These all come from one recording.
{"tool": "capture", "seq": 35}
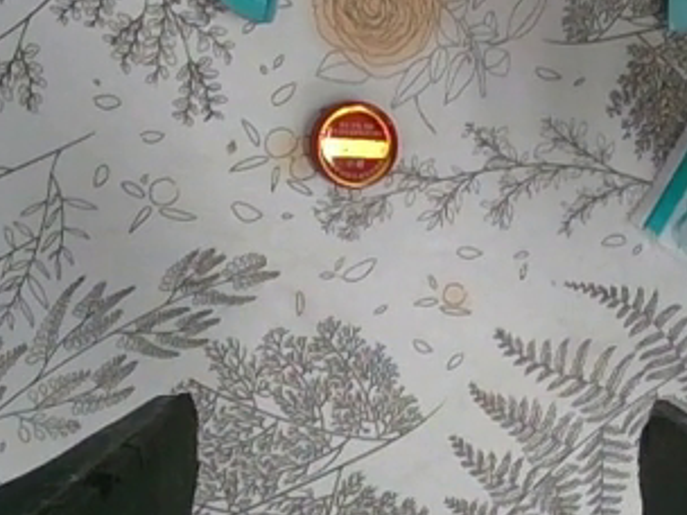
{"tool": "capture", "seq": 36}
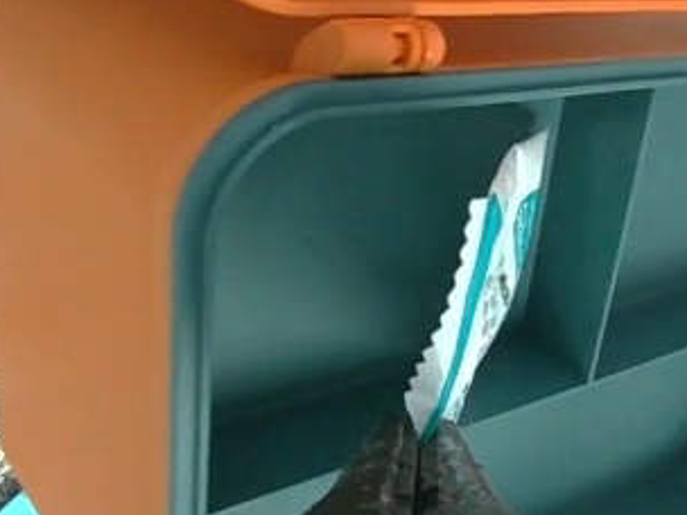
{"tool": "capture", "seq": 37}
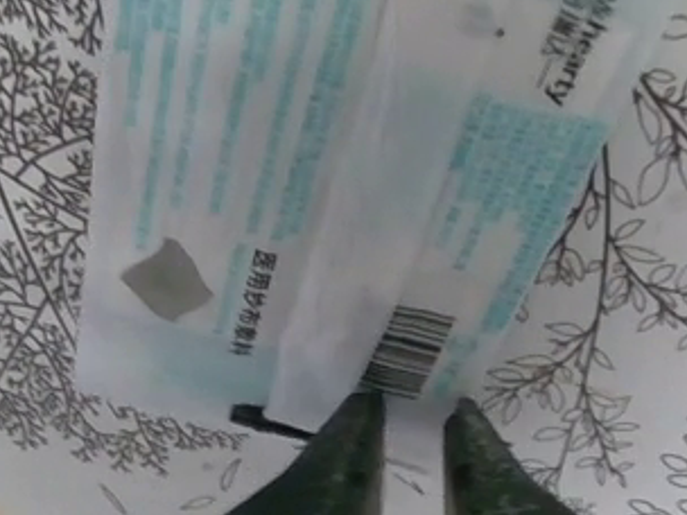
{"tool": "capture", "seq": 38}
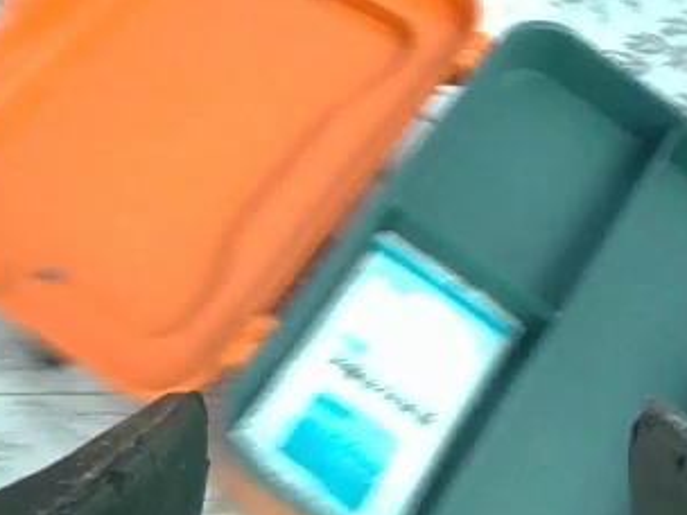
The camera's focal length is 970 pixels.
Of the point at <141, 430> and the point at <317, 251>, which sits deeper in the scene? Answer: The point at <317, 251>
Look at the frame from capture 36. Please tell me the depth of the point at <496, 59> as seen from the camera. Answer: Roughly 17.7 centimetres
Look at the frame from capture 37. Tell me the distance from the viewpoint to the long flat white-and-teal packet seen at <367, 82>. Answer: Roughly 11.6 centimetres
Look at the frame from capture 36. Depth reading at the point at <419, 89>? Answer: Roughly 16.0 centimetres
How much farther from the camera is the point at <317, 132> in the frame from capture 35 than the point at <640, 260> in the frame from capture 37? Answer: 16.3 centimetres
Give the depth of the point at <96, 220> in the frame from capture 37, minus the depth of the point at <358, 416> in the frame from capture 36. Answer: -7.3 centimetres
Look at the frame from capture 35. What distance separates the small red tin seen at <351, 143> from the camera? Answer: Roughly 29.0 centimetres
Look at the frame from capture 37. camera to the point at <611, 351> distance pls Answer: Roughly 13.5 centimetres
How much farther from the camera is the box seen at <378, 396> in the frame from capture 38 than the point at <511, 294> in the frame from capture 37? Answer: 20.5 centimetres
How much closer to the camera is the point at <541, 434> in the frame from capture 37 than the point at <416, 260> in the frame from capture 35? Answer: 15.7 centimetres
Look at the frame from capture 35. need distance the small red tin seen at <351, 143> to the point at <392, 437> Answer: Roughly 9.3 centimetres
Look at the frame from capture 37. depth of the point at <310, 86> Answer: Roughly 11.8 centimetres
